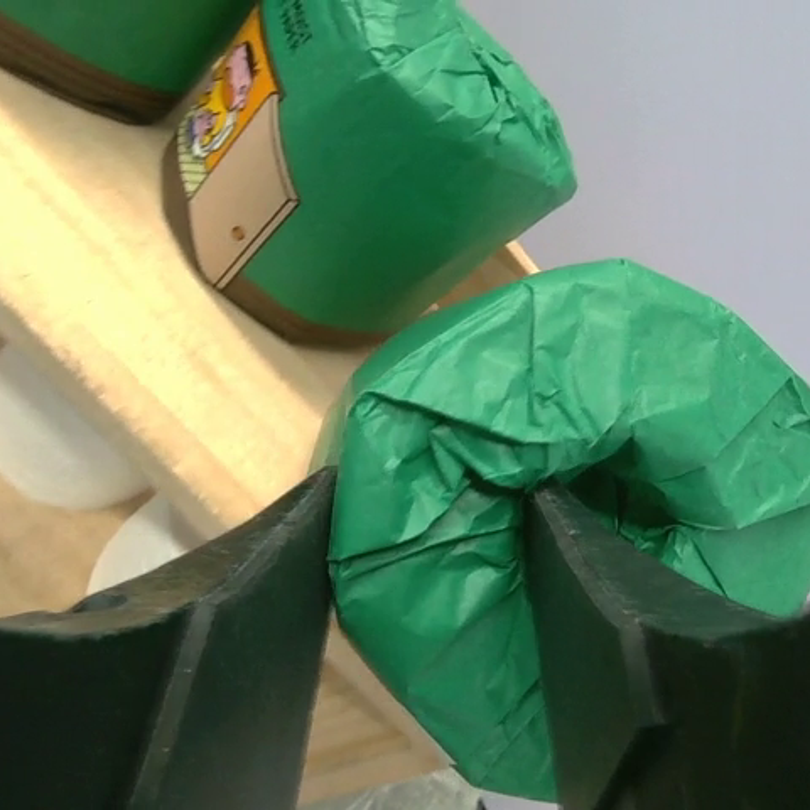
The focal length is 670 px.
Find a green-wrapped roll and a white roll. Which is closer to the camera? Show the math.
Green-wrapped roll: pixel (601, 378), depth ≈ 13.6 cm
White roll: pixel (39, 442), depth ≈ 34.0 cm
Comparison: 13.6 < 34.0
Answer: green-wrapped roll
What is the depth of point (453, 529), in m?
0.128
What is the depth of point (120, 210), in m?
0.231
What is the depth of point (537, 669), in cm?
13.3
